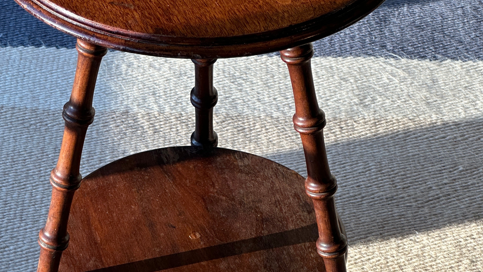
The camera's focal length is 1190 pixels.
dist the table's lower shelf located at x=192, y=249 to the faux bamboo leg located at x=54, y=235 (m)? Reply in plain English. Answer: The Euclidean distance from the table's lower shelf located at x=192, y=249 to the faux bamboo leg located at x=54, y=235 measures 0.216 m.
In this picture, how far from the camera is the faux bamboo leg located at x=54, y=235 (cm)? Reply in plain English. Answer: The distance between the lens and the faux bamboo leg located at x=54, y=235 is 128.2 cm.
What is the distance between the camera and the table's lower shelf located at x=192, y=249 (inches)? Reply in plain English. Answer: The table's lower shelf located at x=192, y=249 lies at roughly 56.6 in from the camera.
